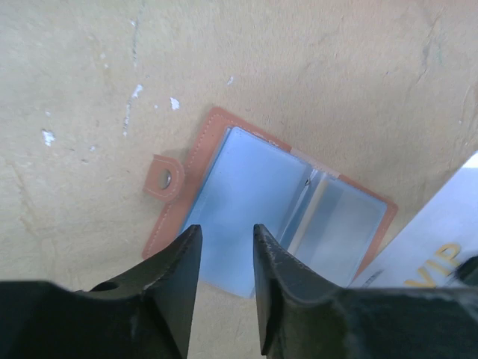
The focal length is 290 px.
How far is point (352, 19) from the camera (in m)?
0.19
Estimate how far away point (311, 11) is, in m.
0.19
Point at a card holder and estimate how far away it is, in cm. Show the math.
Location: (243, 179)
Edges: (223, 289), (292, 149)
Apparent size = sqrt((292 - 223)^2 + (289 - 149)^2) = 156 px
True size ≈ 10.2 cm
Depth = focal length * true size / apparent size = 290 * 10.2 / 156 = 19.0 cm
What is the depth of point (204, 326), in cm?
20.0
